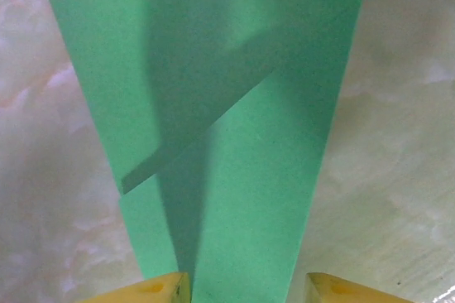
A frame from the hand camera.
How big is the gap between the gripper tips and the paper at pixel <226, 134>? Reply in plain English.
The paper at pixel <226, 134> is 4.3 centimetres away.
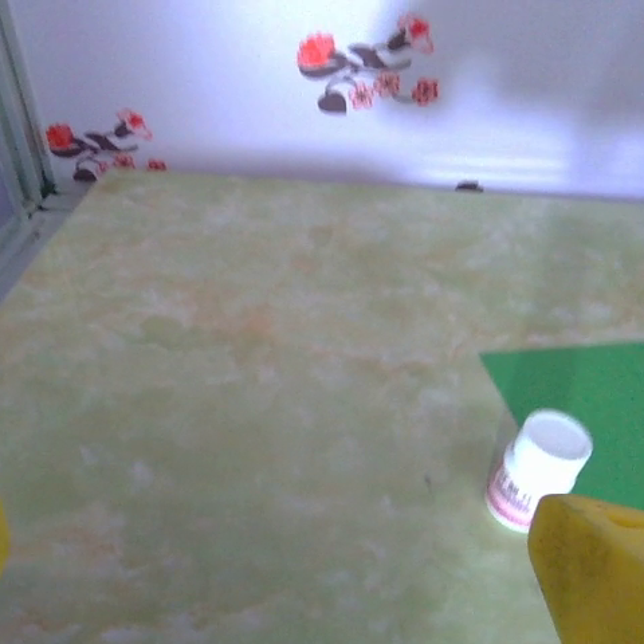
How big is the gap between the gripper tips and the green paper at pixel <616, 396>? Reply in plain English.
The green paper at pixel <616, 396> is 27.5 centimetres away.
